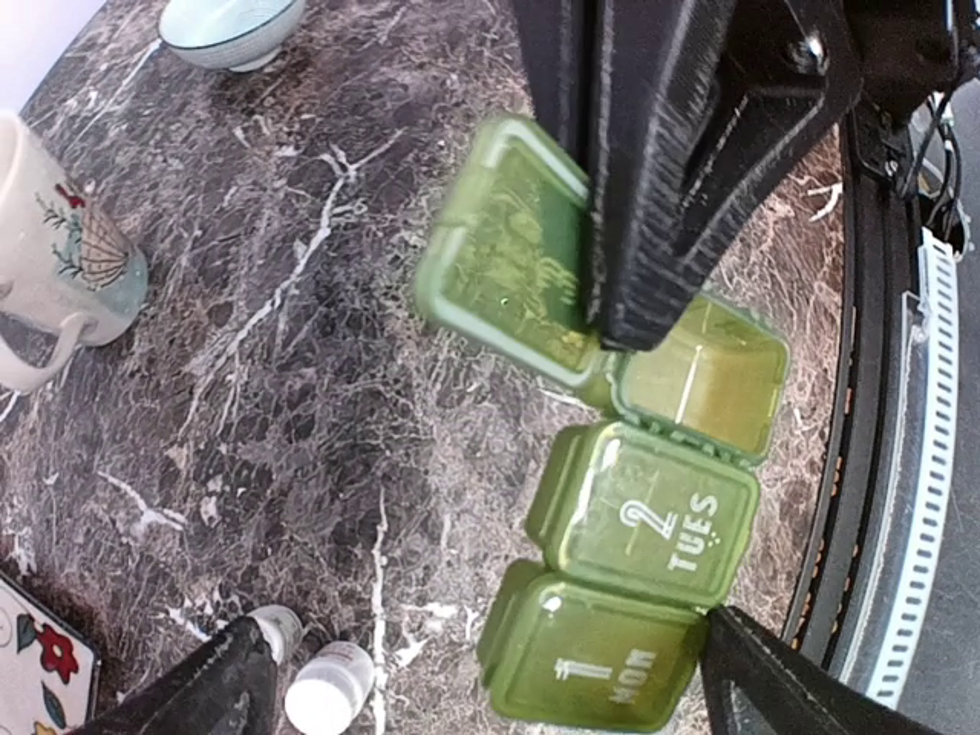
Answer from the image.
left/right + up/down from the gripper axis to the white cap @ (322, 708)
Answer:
Shift 6.7 cm to the left and 11.4 cm down.
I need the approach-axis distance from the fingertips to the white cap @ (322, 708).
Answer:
Something like 4.5 cm.
